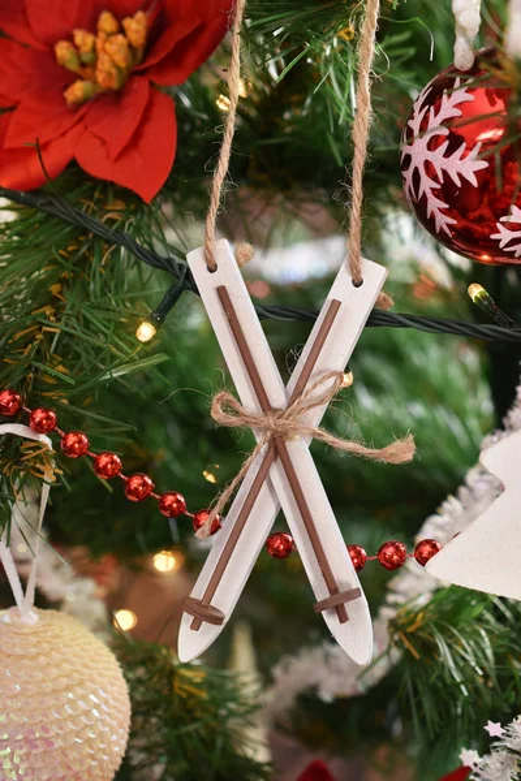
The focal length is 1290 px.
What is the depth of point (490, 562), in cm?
31.7
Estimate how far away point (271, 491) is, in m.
0.342
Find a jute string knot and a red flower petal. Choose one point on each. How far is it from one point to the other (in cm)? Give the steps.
Jute string knot: pixel (293, 428), depth: about 33.3 cm
Red flower petal: pixel (138, 151), depth: about 37.3 cm
Gap in the image plane: about 9.0 cm
Depth gap = 37.3 - 33.3 = 4.0 cm
Straight-line distance = sqrt(gap in the image plane^2 + depth gap^2) = sqrt(9.0^2 + 4.0^2) = 9.8 cm
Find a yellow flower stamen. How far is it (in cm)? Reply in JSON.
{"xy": [103, 56], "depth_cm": 38.2}
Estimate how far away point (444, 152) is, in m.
0.318
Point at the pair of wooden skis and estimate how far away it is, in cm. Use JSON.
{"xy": [280, 460], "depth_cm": 33.6}
